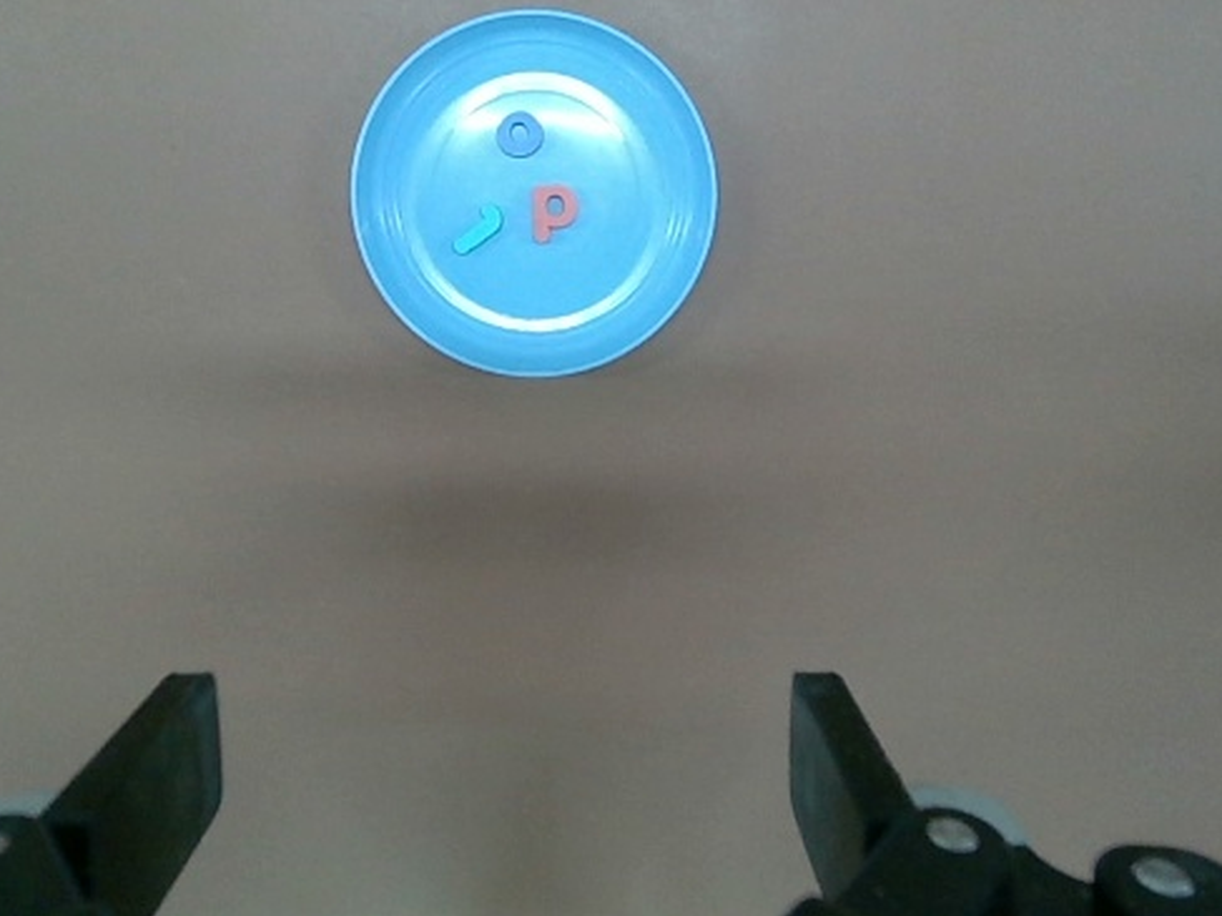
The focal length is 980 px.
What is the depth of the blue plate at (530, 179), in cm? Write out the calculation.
Physical size ≈ 19.7 cm
Opposite edges: (534, 11), (534, 375)
Size in pixels = 375 - 11 = 364 px
Depth = focal length · physical size / size in pixels = 980 · 19.7 / 364 = 53.0 cm
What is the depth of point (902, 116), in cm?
54.7
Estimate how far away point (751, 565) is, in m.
0.584
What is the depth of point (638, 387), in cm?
56.6
